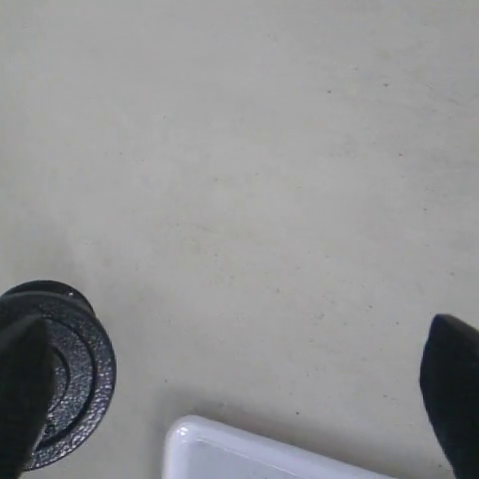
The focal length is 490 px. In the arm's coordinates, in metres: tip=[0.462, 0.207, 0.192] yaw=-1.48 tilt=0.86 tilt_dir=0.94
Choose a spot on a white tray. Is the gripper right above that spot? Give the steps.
White tray: pixel (203, 448)
Spot straight below the gripper: (468, 327)
Offset right in the image ≈ -0.193 m
Offset up in the image ≈ -0.098 m
Image right, in the arm's axes = (cos(yaw), sin(yaw)) = (cos(-1.48), sin(-1.48)) = (0.091, -0.996)
Image up, in the arm's axes = (-sin(yaw), cos(yaw)) = (0.996, 0.091)
Move = offset right × image right + offset up × image up = -0.193 × (0.091, -0.996) + (-0.098) × (0.996, 0.091) = (-0.115, 0.183) m
Target = tip + move = (0.462, 0.207) + (-0.115, 0.183) = (0.347, 0.390) m
Distance to move = √((-0.115)² + 0.183²) = 0.216 m
Lined up (within 0.02 m)? 0.216 ≥ 0.02, so no
